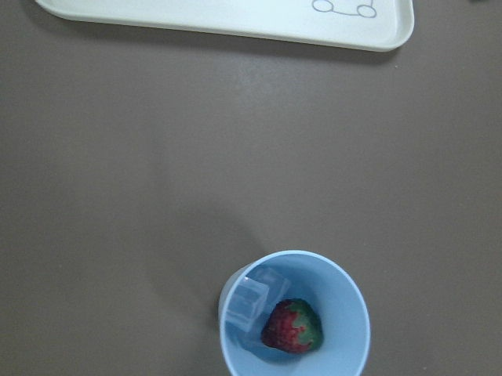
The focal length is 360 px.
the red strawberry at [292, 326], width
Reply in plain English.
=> Something like 35 millimetres.
